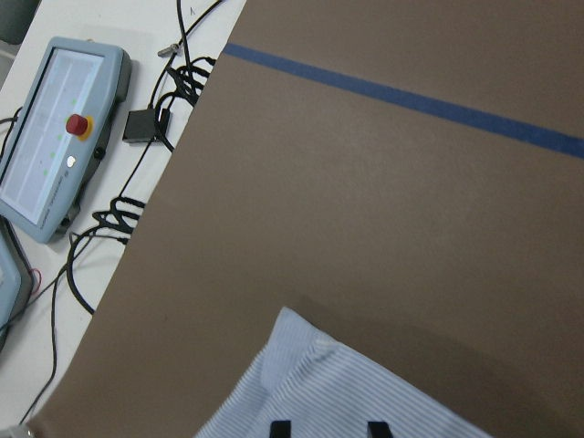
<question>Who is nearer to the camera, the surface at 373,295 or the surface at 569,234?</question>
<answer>The surface at 569,234.</answer>
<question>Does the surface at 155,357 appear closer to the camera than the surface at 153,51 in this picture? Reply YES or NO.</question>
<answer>YES.</answer>
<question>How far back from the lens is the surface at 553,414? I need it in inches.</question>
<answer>7.4in.</answer>
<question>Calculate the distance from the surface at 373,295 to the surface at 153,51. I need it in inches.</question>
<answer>19.9in.</answer>
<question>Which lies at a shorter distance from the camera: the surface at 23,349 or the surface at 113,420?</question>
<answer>The surface at 113,420.</answer>
